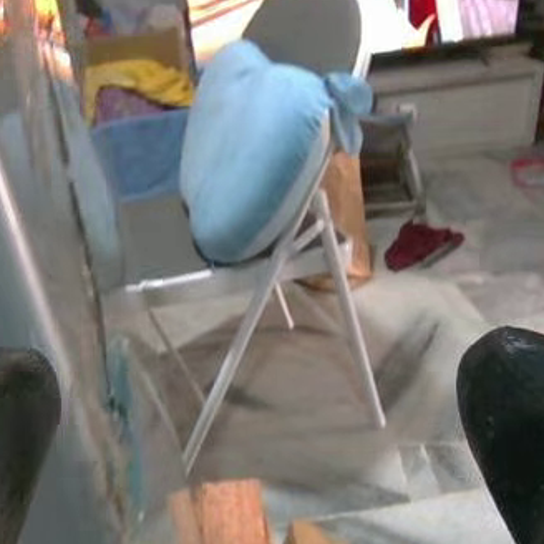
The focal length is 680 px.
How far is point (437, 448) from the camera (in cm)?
122.3
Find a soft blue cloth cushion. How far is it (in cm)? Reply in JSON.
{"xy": [254, 128], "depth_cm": 96.0}
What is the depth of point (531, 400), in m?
0.080
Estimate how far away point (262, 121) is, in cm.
94.8
